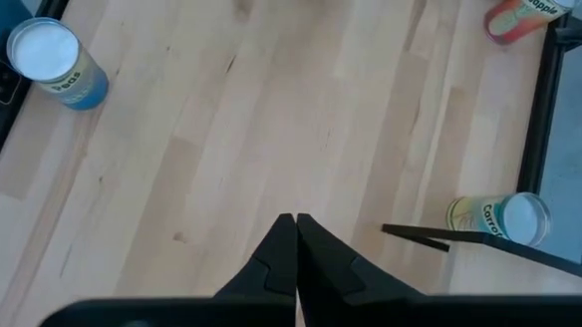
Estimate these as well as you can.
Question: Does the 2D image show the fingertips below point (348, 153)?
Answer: Yes.

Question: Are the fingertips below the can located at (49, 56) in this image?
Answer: Yes.

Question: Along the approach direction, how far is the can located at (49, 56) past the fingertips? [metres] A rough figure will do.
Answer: About 0.26 m.

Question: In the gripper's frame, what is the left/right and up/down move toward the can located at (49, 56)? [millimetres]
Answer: Left by 235 mm / up by 56 mm.

